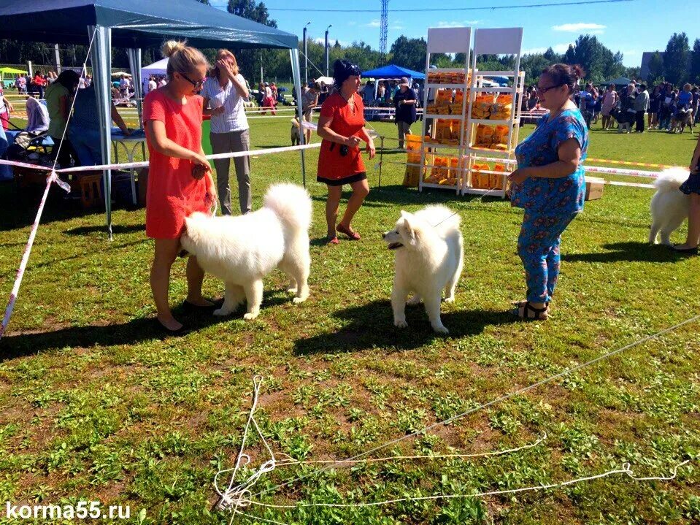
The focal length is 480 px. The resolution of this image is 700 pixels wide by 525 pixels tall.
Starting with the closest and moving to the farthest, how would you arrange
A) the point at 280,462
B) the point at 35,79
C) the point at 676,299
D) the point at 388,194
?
1. the point at 280,462
2. the point at 676,299
3. the point at 388,194
4. the point at 35,79

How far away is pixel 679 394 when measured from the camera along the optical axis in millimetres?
3267

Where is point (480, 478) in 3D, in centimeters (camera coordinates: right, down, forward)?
(69, 114, 254)

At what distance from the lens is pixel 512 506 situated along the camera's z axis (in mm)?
2370

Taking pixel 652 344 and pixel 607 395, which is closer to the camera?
pixel 607 395

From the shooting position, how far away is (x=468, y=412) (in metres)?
3.09

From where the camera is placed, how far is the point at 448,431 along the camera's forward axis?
9.63 feet

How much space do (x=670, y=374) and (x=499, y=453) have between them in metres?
1.72

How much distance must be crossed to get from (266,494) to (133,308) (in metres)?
2.73

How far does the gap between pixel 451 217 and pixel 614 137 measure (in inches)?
811

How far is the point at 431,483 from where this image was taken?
2.51m

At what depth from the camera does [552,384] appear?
134 inches

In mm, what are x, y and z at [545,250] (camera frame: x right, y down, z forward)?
(1658, -99, 4075)

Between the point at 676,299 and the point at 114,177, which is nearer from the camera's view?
the point at 676,299

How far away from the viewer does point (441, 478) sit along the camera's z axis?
2.53m

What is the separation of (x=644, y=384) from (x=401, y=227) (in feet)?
6.73

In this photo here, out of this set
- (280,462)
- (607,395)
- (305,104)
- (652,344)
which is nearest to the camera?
(280,462)

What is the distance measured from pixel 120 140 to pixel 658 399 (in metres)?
7.82

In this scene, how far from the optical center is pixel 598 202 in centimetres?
896

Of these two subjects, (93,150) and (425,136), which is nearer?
(93,150)

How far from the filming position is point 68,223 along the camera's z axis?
715 cm

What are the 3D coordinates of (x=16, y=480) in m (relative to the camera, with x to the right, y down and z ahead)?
(-1.70, 1.11, 2.45)

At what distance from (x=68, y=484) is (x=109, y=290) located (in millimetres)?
2776
